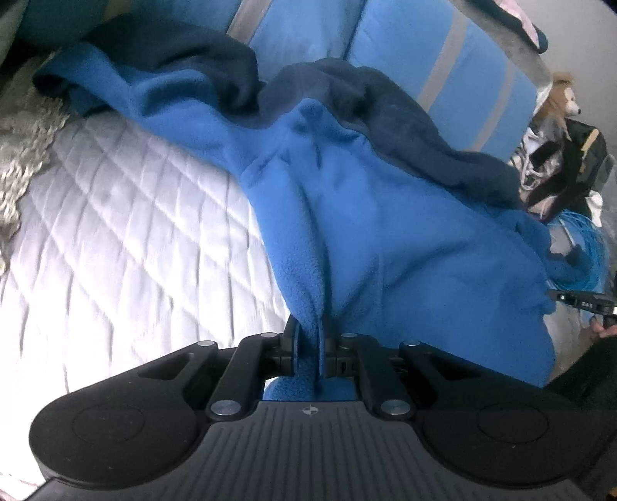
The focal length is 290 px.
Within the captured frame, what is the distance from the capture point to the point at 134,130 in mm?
244

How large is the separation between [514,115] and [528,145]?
0.137 m

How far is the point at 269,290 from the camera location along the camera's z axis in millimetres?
215

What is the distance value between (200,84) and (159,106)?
0.055m

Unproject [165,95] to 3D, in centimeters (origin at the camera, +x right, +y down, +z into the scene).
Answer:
(-14.8, -16.5, 23.4)

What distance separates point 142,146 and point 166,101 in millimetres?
52

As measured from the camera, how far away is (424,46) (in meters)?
0.421

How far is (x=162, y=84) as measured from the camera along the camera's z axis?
0.736 feet

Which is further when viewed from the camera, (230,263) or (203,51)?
(203,51)

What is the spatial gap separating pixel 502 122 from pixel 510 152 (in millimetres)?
126

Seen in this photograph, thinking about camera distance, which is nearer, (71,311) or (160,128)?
(71,311)

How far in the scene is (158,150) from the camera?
24.4 cm

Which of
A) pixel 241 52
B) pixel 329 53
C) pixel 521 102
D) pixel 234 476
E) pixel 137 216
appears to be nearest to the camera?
pixel 234 476

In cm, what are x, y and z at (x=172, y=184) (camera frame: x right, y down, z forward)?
(-12.3, -6.4, 23.1)

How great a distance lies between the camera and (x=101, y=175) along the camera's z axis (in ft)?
0.671

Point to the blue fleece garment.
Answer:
(405, 239)

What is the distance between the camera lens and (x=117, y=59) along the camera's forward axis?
0.213 metres

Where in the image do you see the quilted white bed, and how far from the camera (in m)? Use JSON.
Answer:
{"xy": [127, 239], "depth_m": 0.189}

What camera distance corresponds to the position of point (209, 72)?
0.270m
